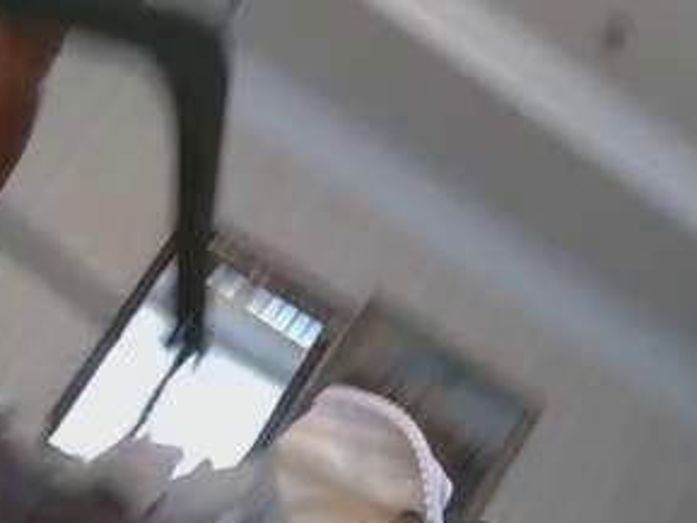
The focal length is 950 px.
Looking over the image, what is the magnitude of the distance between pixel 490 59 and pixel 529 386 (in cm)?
145.2

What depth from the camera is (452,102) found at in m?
3.11

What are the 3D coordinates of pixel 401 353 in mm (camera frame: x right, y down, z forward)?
(209, 355, 3637)

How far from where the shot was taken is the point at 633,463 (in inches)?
147.73

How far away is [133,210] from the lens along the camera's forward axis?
3.54 meters

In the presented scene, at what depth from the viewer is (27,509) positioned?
282.0 centimetres

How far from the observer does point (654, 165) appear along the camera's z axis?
2.86 m

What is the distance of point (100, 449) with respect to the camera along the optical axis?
10.516ft

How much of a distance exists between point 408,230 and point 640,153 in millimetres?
1114

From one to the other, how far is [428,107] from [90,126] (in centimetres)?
126.4

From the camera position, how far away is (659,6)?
7.802 ft

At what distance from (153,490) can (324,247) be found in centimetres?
113.8

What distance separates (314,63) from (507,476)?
1708 mm

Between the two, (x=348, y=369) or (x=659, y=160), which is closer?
(x=659, y=160)

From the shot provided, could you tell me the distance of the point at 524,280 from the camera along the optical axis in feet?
12.50

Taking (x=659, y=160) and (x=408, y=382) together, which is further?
(x=408, y=382)

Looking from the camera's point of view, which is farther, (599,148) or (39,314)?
(39,314)

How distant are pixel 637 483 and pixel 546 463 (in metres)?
0.40

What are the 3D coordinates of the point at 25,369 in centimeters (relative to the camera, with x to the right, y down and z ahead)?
(-112.6, 38.3, 335.0)

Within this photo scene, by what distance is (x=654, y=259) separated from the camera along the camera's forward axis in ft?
10.78

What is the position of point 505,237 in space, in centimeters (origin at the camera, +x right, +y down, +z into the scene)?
(63.2, -9.2, 381.0)
